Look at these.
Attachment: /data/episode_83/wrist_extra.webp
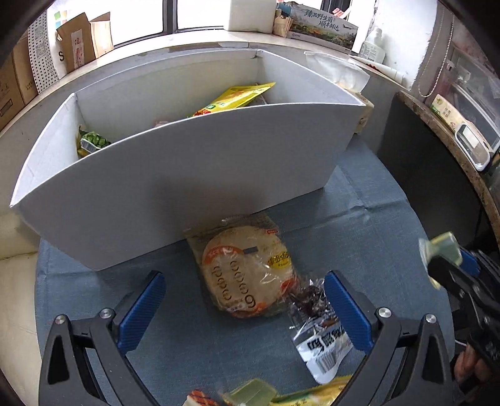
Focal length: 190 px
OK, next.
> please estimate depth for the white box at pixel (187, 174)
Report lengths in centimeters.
The camera is 11.2 cm from the white box at pixel (187, 174).
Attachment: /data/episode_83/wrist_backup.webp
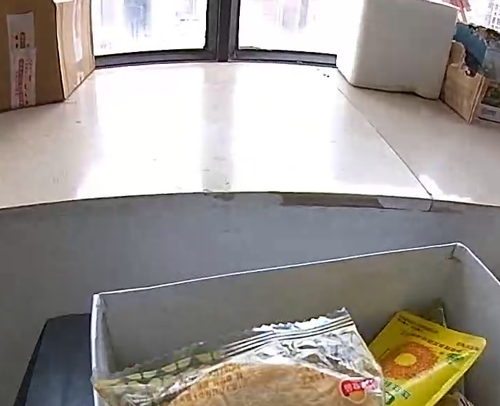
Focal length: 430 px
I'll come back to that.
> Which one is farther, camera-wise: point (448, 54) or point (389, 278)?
My answer is point (448, 54).
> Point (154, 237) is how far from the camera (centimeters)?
Roughly 36.7 cm.
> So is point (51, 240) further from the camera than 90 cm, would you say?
nope
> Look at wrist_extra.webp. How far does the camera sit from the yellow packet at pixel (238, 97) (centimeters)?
The yellow packet at pixel (238, 97) sits about 20.0 cm away.
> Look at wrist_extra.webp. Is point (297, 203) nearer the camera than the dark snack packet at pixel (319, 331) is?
nope
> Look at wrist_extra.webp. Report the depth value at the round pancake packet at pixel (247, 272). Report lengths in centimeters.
14.6 cm, roughly.
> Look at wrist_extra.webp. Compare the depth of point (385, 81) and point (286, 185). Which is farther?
It would be point (385, 81).
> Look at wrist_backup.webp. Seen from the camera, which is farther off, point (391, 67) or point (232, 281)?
Point (391, 67) is deeper.
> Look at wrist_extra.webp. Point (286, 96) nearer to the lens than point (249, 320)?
nope
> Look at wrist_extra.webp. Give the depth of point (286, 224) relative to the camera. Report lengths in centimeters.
19.4 cm.
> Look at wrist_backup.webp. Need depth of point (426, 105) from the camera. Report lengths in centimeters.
67.0 cm, roughly.
